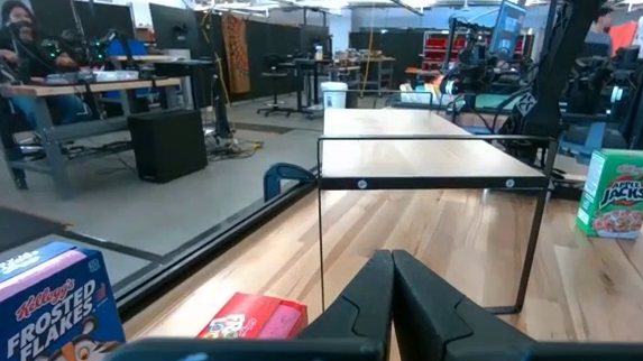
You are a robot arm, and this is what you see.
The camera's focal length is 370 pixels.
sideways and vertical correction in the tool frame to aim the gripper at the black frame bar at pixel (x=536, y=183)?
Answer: Right 0.142 m, down 0.035 m.
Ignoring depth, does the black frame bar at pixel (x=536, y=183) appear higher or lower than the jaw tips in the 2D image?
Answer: Higher.
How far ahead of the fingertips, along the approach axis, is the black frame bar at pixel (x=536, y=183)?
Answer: Roughly 0.207 m.
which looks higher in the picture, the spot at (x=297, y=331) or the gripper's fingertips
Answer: The gripper's fingertips.
